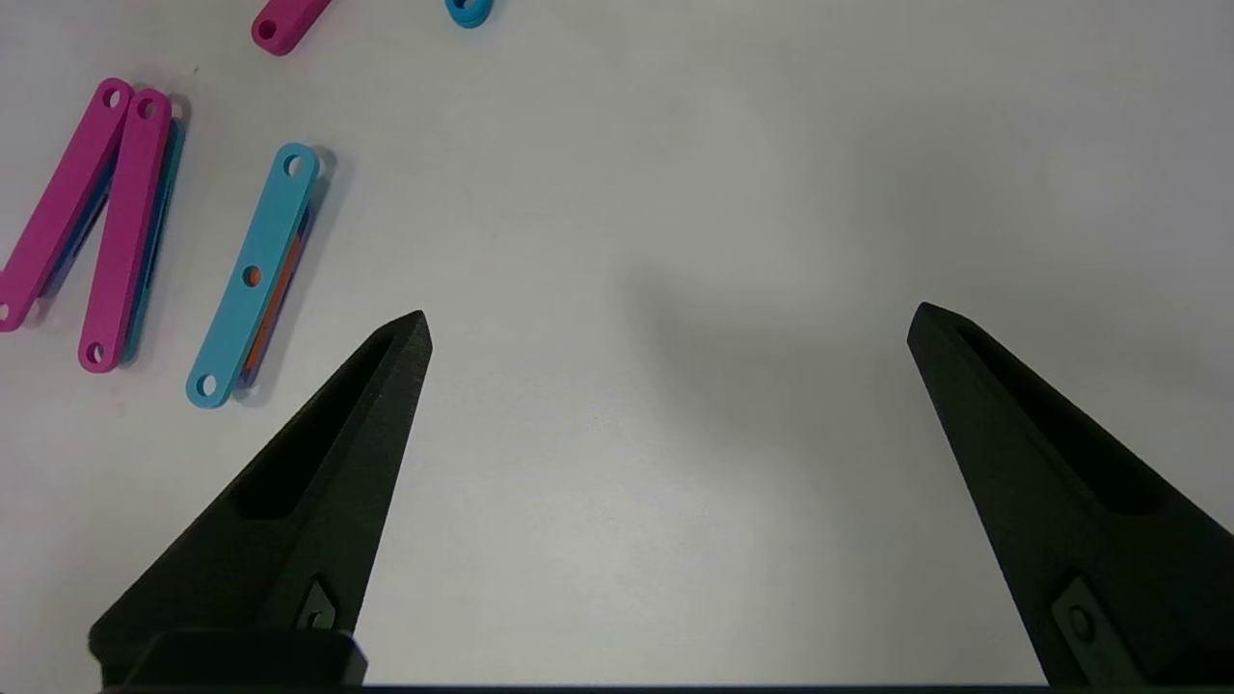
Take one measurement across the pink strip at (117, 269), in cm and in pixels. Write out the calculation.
Physical span ≈ 12.8 cm
Endpoints: (97, 372), (154, 91)
Span in pixels = sqrt((154 - 97)^2 + (372 - 91)^2) = 287 px
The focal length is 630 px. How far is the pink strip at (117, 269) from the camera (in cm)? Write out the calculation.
Distance from the camera = focal length * physical span / span in pixels = 630 * 12.8 / 287 = 28.1 cm
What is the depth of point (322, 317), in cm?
26.9
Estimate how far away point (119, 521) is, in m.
0.28
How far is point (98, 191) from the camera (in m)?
0.29
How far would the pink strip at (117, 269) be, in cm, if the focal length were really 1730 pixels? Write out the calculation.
Distance from the camera = focal length * physical span / span in pixels = 1730 * 12.8 / 287 = 77.2 cm
